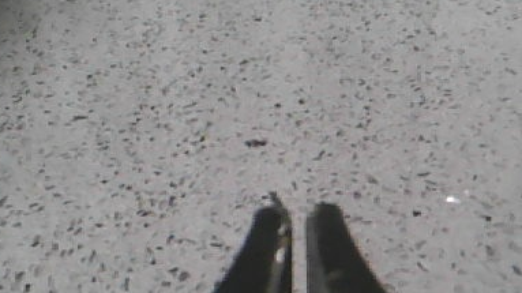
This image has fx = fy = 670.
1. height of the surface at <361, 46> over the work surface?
Measured up from the work surface, the surface at <361, 46> is at 0.0cm.
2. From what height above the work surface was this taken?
The lens's height over the work surface is 13.1cm.
